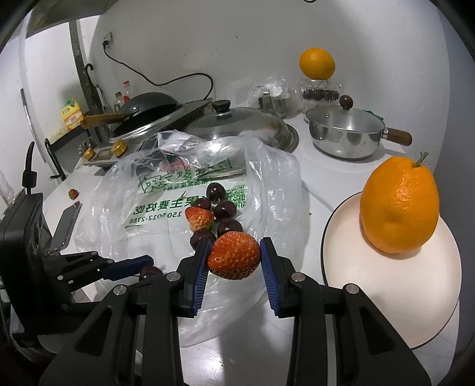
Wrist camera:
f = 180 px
the strawberry located at (234,256) grip opening: 3.0cm.
foreground pick, the strawberry located at (234,256) vs the big orange located at (315,62): The strawberry.
the steel saucepan located at (343,131) camera range: 24.9cm.
